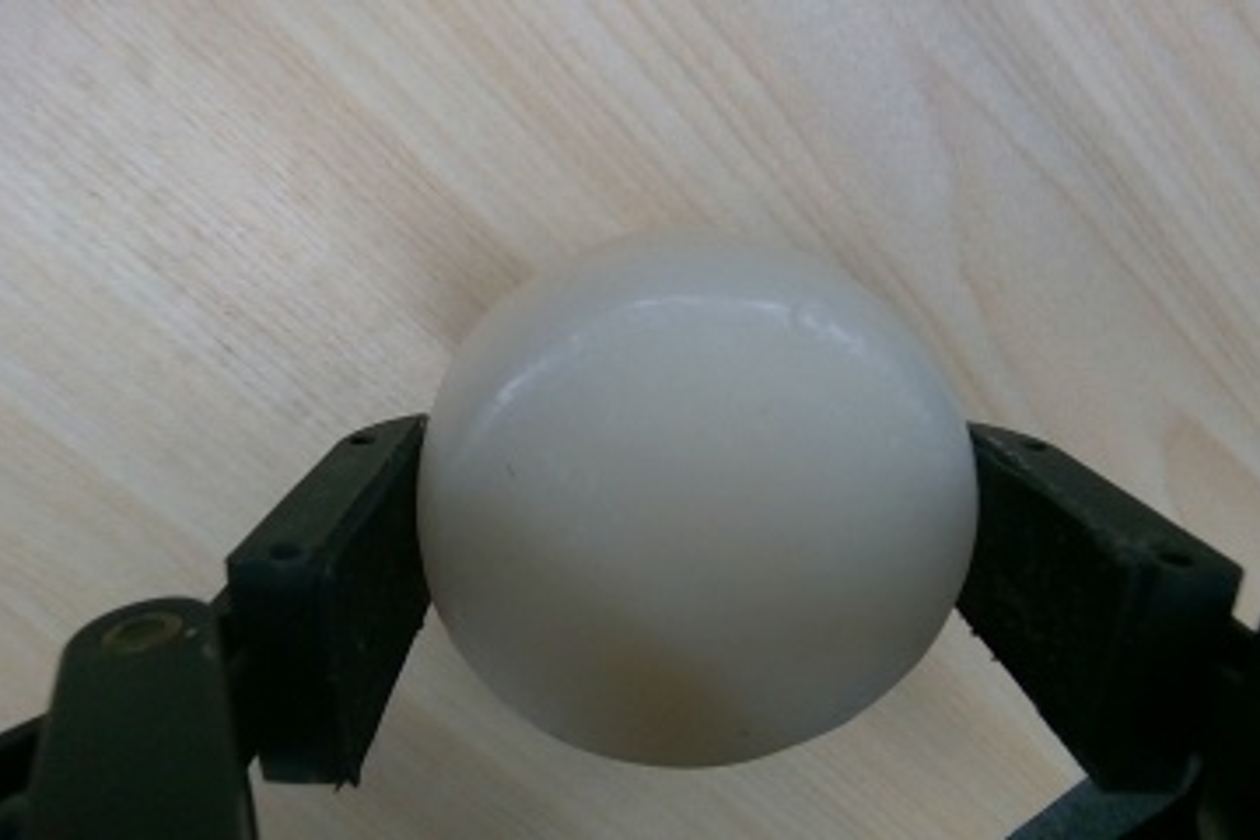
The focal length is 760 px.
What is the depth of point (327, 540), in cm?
6.8
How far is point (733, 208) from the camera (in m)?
0.130
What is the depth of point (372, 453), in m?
0.084
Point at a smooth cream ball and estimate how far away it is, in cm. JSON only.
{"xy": [698, 467], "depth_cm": 7.2}
